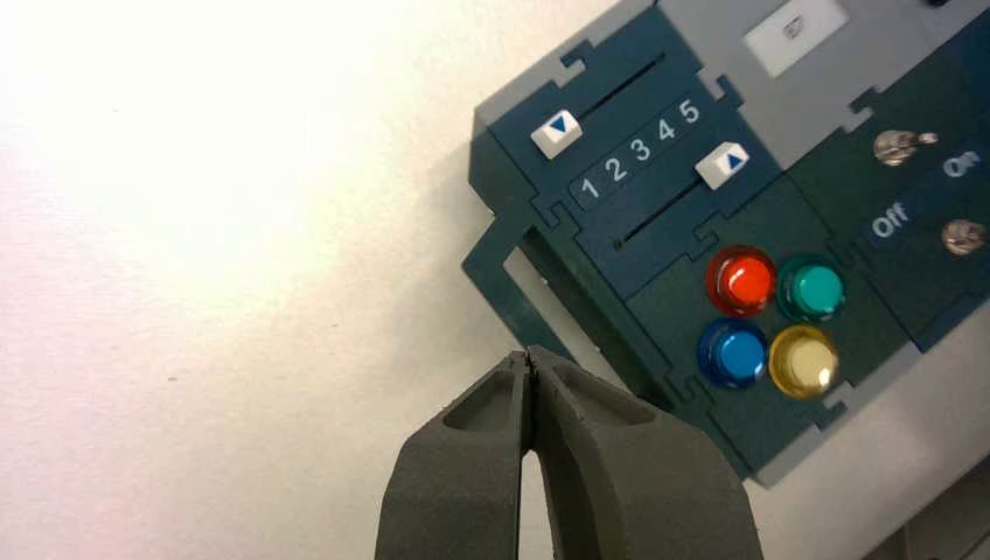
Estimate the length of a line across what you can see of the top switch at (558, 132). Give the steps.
True size ≈ 1.9 cm
Opposite edges: (540, 147), (574, 120)
Size in the image = √((574 − 540)² + (147 − 120)²) = 43 px
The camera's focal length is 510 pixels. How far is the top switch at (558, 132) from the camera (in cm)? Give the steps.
Distance = focal length × true size / size in the image = 510 × 1.9 / 43 = 22.5 cm
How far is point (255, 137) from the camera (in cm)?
31.6
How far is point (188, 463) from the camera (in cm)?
30.6
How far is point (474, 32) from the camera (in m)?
0.328
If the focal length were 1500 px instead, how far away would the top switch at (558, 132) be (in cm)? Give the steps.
Distance = focal length × true size / size in the image = 1500 × 1.9 / 43 = 66.3 cm
